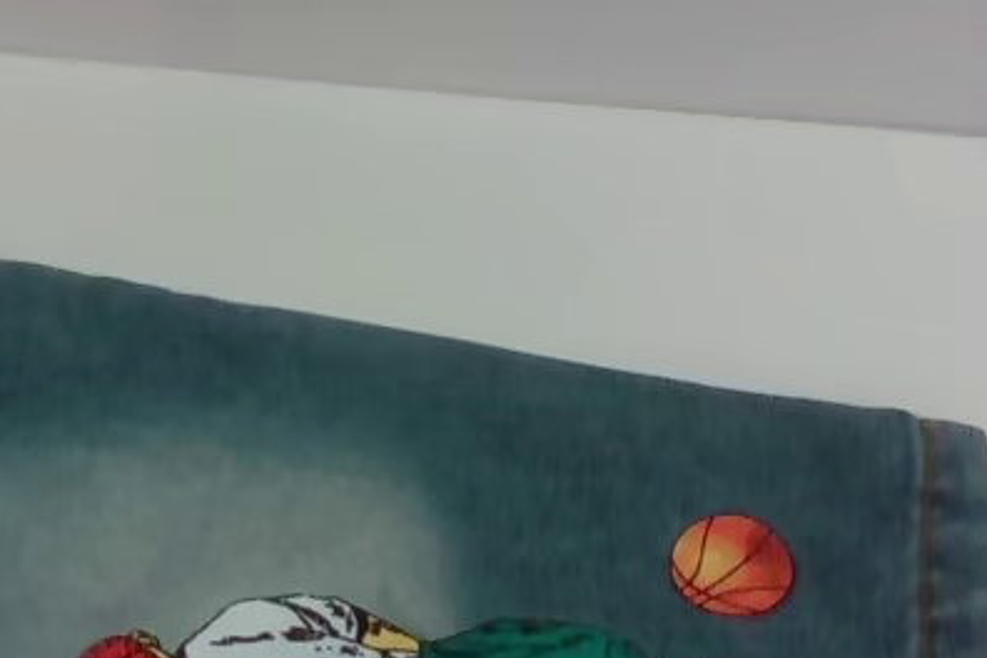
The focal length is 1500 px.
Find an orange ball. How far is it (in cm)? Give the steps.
Pixel: (729, 559)
Edges: (671, 565), (793, 565)
Span in the image = 793 - 671 = 122 px
Real span ~ 2.7 cm
Depth = focal length * real span / span in the image = 1500 * 2.7 / 122 = 33.2 cm
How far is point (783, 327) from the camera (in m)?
0.401
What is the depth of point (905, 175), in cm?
43.1
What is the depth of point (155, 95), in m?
0.495
